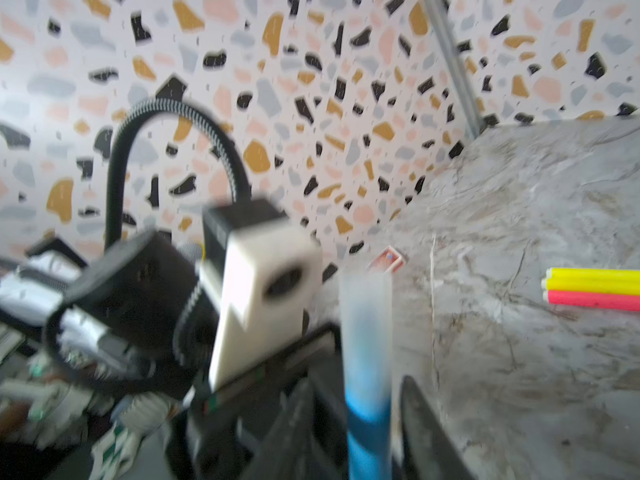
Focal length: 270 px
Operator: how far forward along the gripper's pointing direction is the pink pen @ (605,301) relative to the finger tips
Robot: 0.164 m
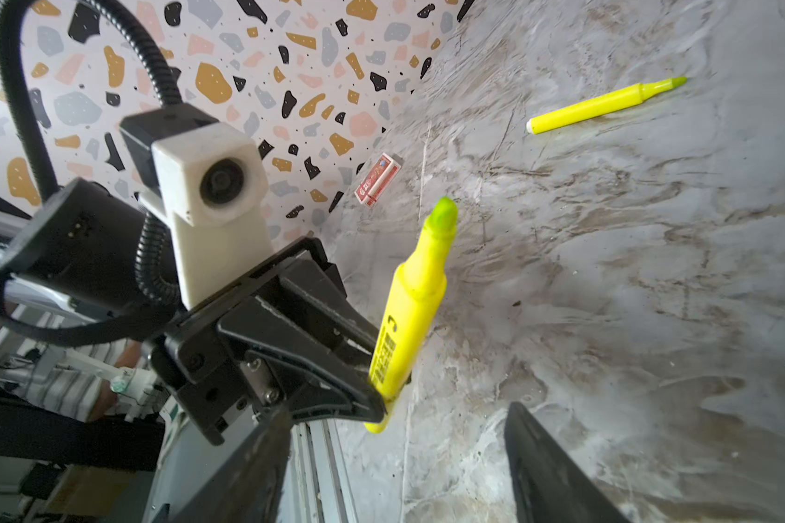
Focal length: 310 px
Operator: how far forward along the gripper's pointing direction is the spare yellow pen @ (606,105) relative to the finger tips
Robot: 0.225 m
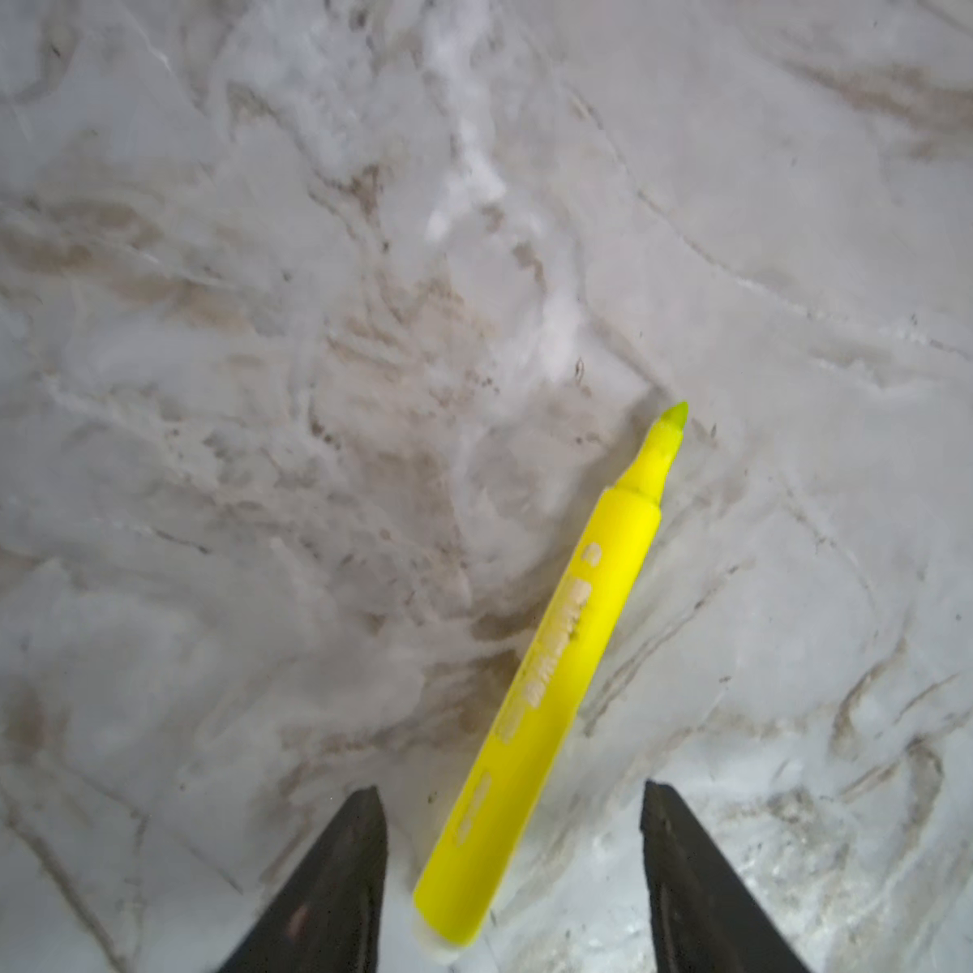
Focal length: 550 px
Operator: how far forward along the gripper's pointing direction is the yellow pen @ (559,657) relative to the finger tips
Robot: 0.029 m
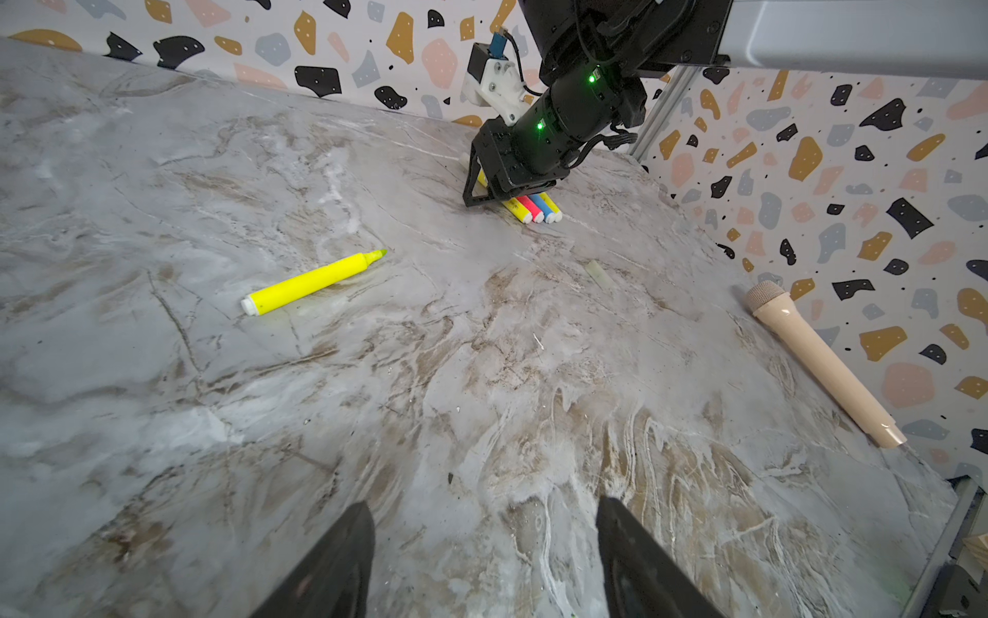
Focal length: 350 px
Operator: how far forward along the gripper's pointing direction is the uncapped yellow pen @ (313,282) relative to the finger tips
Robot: 0.199 m
